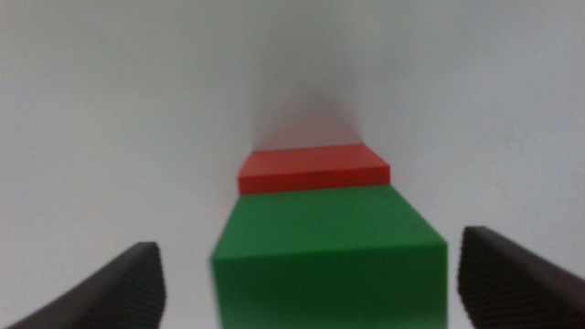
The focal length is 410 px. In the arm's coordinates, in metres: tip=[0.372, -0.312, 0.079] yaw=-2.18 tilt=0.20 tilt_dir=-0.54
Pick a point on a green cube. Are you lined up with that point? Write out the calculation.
Green cube: pixel (330, 256)
Spot straight below the gripper: (310, 265)
Gap right in the picture ~ 0.005 m
Gap up in the picture ~ 0.012 m
Picture right, in the arm's axes = (cos(yaw), sin(yaw)) = (cos(-2.18), sin(-2.18)) = (-0.572, -0.820)
Picture up, in the arm's axes = (-sin(yaw), cos(yaw)) = (0.820, -0.572)
Move = gap right * picture right + gap up * picture up = 0.005 * (-0.572, -0.820) + 0.012 * (0.820, -0.572) = (0.007, -0.011) m
Goal = tip + move = (0.372, -0.312) + (0.007, -0.011) = (0.379, -0.323) m
Length of the move = sqrt(0.007**2 + (-0.011)**2) = 0.013 m
Lined up (within 0.02 m)? 0.013 < 0.02, so yes
